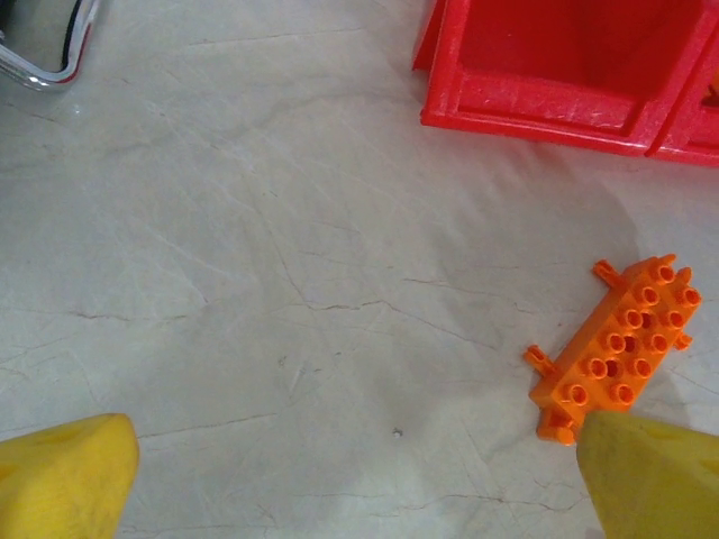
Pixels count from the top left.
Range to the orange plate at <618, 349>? It's roughly 19.9 centimeters from the lens.
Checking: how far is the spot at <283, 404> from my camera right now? It's roughly 19.3 centimeters from the lens.
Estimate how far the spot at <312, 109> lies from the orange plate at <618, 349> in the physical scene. Close to 19.3 centimeters.
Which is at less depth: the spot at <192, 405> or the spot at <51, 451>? Pretty sure it's the spot at <51, 451>.
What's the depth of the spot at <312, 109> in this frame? Its depth is about 23.8 centimeters.
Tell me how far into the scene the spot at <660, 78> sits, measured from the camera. It's 20.8 centimeters away.
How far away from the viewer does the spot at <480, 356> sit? It's 21.2 centimeters away.
